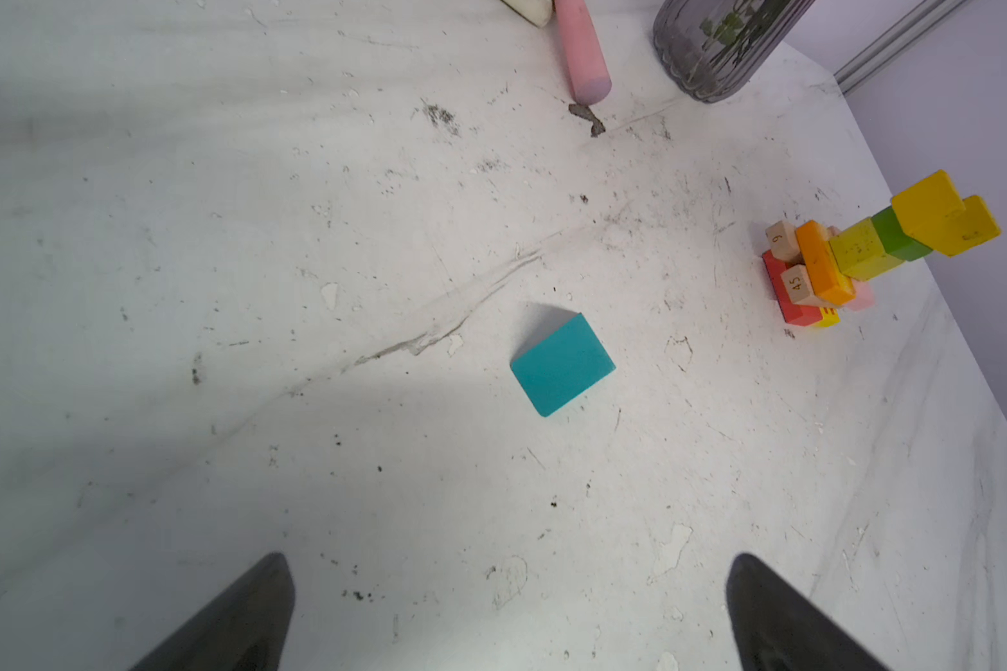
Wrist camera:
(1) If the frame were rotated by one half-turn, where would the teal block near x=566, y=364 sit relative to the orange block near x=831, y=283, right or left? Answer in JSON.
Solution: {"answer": "right"}
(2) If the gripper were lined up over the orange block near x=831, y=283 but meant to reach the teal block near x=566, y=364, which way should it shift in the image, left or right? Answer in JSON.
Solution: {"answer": "left"}
